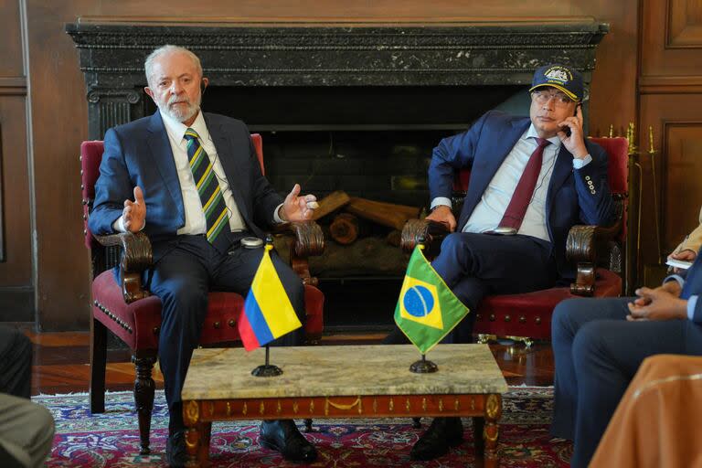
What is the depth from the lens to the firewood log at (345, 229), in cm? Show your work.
Edges: (344, 212), (344, 245)
Actual size across the line of sight ≈ 17.5 cm
Apparent size = 245 - 212 = 33 px
Focal length ≈ 940 px
Depth = focal length · actual size / apparent size = 940 · 17.5 / 33 = 498.5 cm
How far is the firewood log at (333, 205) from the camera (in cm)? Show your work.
Edges: (311, 218), (349, 196)
Actual size across the line of sight ≈ 23.7 cm
Apparent size = √((349 - 311)² + (218 - 196)²) = 44 px
Depth = focal length · actual size / apparent size = 940 · 23.7 / 44 = 506.3 cm
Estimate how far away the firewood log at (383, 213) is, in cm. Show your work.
Edges: (347, 206), (418, 218)
Actual size across the line of sight ≈ 38.5 cm
Apparent size = √((418 - 347)² + (218 - 206)²) = 72 px
Depth = focal length · actual size / apparent size = 940 · 38.5 / 72 = 502.6 cm
